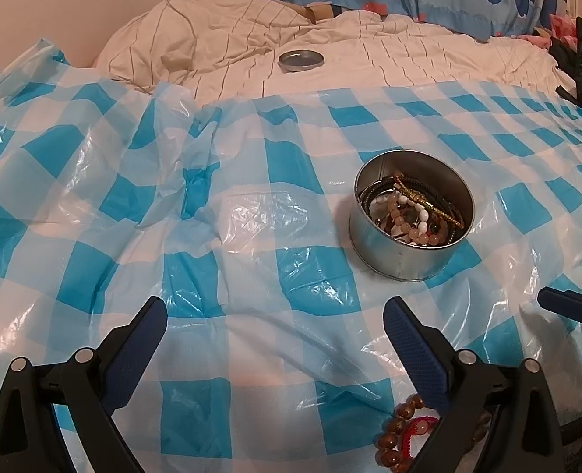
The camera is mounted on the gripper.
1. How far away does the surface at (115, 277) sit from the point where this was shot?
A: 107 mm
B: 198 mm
B
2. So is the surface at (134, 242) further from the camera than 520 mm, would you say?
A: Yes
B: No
B
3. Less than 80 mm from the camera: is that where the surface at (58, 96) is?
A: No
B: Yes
A
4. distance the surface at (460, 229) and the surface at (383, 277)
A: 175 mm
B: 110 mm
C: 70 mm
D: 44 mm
C
